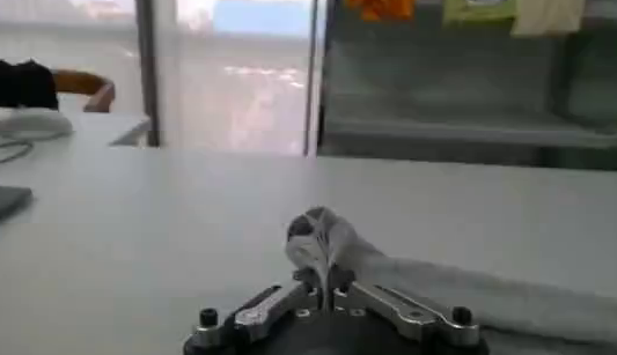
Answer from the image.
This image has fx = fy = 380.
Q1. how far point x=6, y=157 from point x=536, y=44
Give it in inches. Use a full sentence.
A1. From point x=6, y=157 to point x=536, y=44 it is 64.5 in.

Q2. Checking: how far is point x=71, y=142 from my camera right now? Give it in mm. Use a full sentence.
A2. Point x=71, y=142 is at a depth of 571 mm.

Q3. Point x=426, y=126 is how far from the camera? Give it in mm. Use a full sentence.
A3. In this image, the depth of point x=426, y=126 is roughly 1131 mm.

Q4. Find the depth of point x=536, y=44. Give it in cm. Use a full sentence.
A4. From the viewpoint of this photo, point x=536, y=44 is 144.0 cm away.

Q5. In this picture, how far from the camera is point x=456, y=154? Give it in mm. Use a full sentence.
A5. The estimated depth of point x=456, y=154 from the camera is 1547 mm.

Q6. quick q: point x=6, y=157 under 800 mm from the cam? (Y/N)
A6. Y

